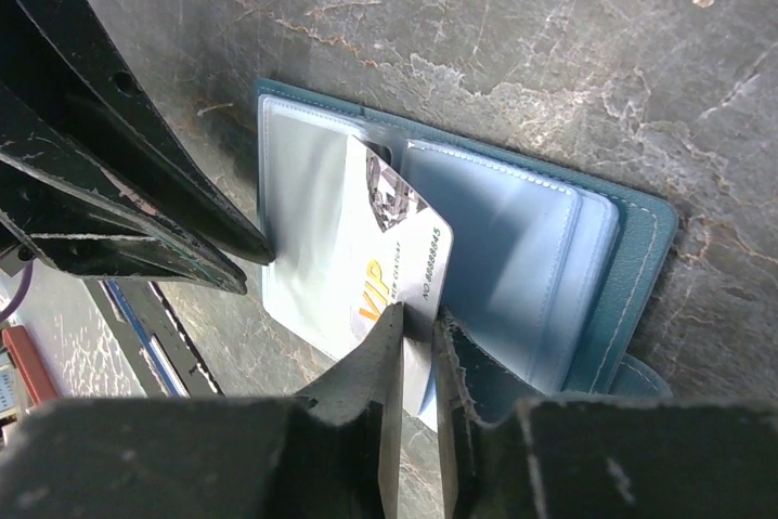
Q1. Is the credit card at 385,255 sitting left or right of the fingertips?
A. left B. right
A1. A.

